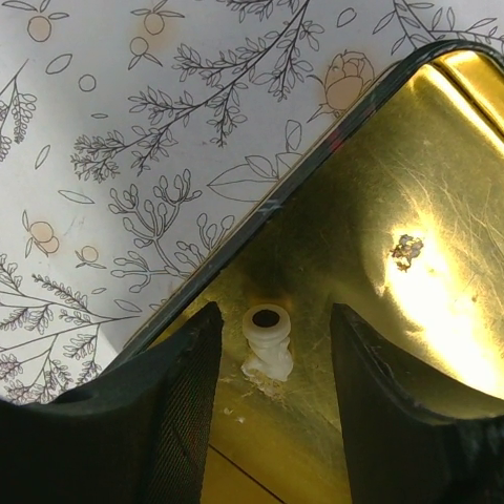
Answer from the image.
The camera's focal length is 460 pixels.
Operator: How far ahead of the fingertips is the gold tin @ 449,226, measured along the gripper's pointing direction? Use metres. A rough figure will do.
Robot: 0.03m
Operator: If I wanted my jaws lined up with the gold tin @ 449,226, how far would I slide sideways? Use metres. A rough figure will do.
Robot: 0.06m right
